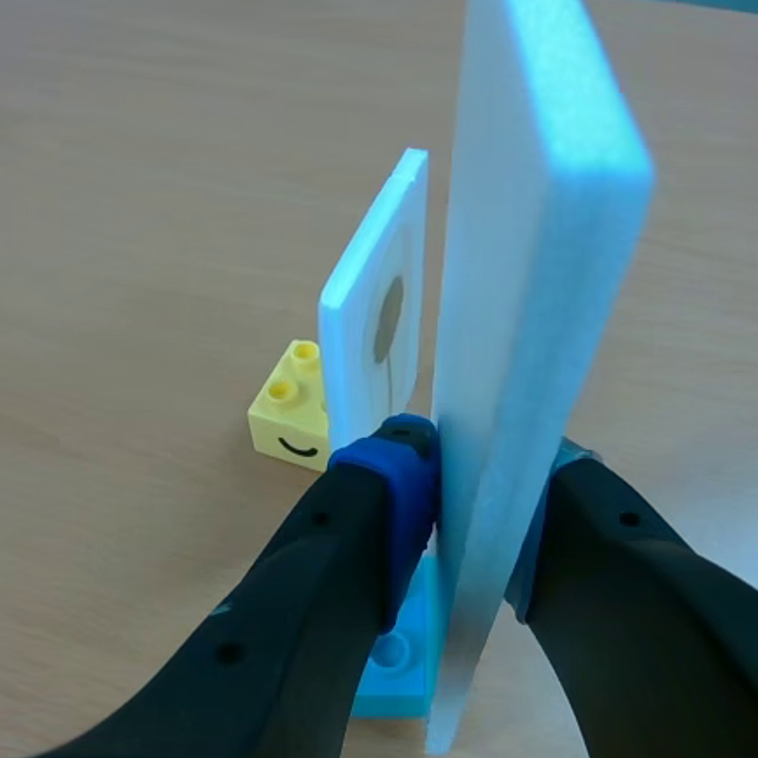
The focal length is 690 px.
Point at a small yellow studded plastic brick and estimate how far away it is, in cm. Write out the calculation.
Pixel: (287, 422)
Edges: (283, 355), (290, 461)
Size in the image = √((290 − 283)² + (461 − 355)²) = 106 px
Actual size ≈ 3.1 cm
Distance from the camera = focal length × actual size ÷ size in the image = 690 × 3.1 ÷ 106 = 20.2 cm
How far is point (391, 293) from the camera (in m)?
0.150
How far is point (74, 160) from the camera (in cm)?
28.8
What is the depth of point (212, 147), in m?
0.298
